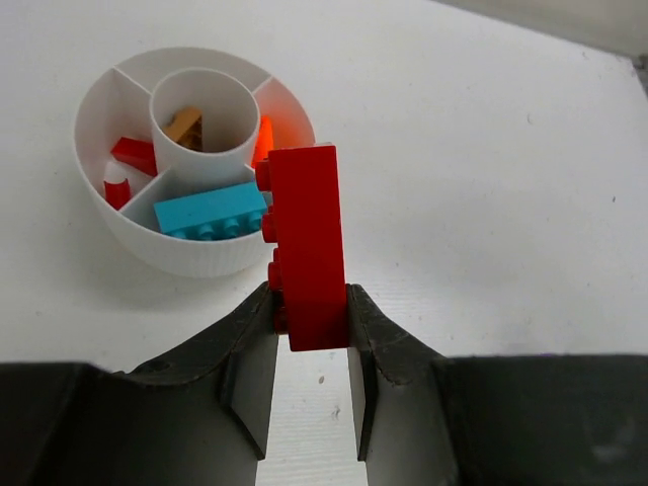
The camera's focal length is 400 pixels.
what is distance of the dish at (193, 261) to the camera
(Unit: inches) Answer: around 9.8 inches
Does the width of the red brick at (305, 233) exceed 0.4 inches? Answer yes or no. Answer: yes
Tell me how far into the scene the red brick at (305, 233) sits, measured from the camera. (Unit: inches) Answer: around 4.7 inches
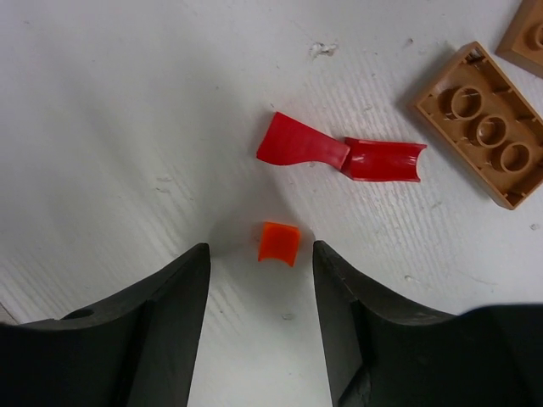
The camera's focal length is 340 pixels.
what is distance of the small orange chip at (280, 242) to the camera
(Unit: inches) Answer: around 5.8 inches
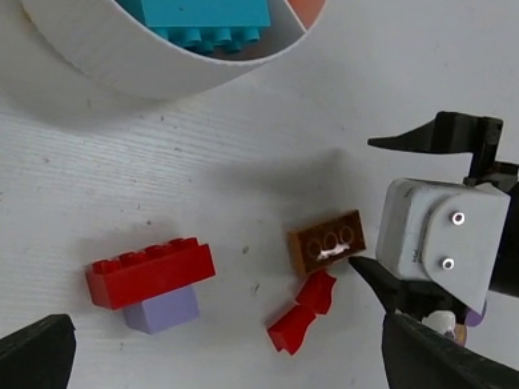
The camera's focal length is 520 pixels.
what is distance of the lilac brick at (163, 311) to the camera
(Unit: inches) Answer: around 11.1 inches
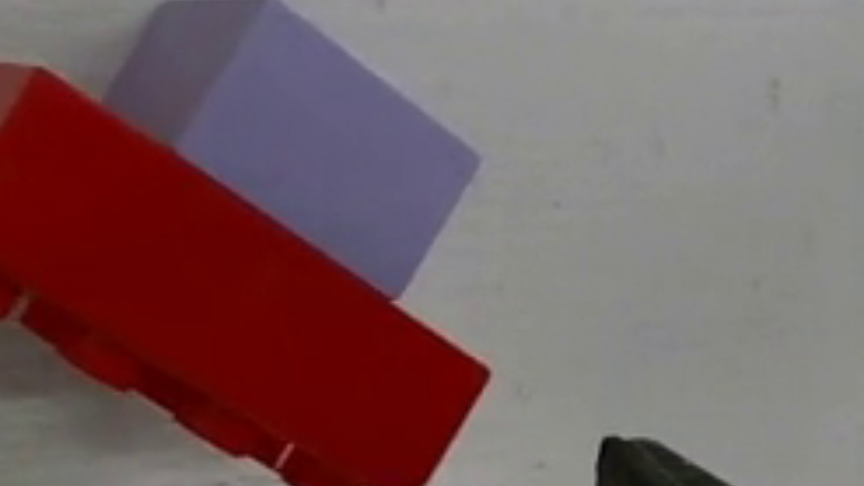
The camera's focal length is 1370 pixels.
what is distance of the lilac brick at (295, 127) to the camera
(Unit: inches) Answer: around 5.7 inches
